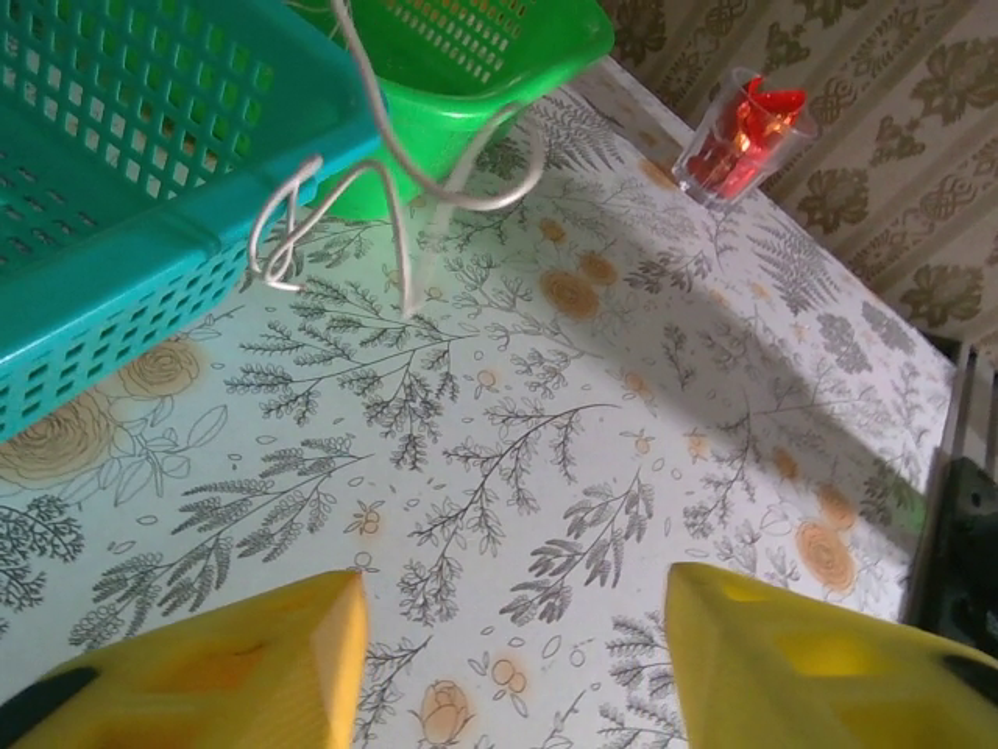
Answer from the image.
Are my fingertips within 5.7 cm of the teal basket at (141, 250)?
[a] No [b] Yes
a

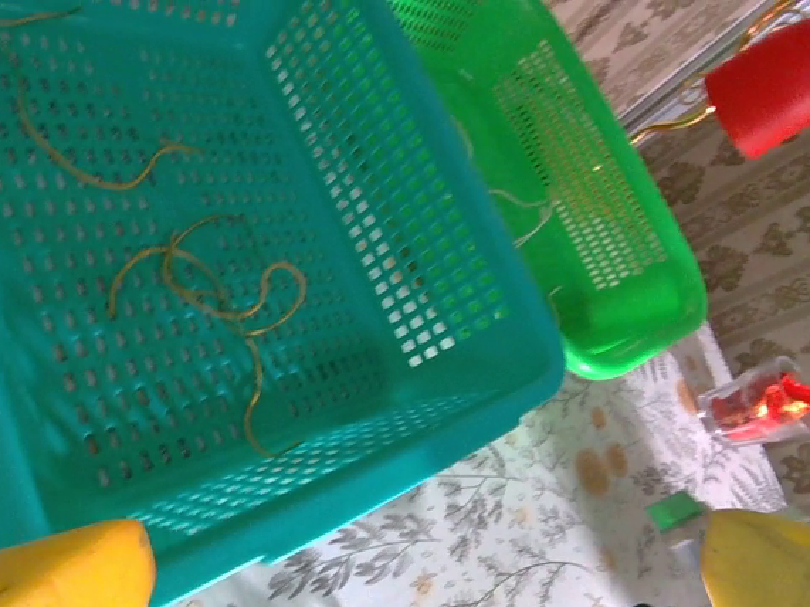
Are my fingertips within 40 cm of the teal basket at (424, 326)?
[a] Yes [b] No
a

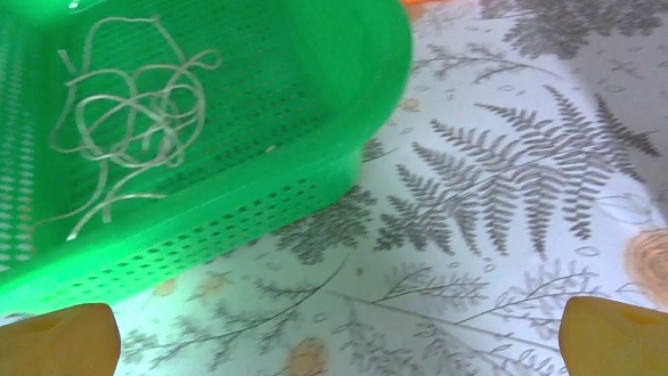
Are my fingertips within 10 cm of the green basket at (353, 8)?
[a] Yes [b] No
b

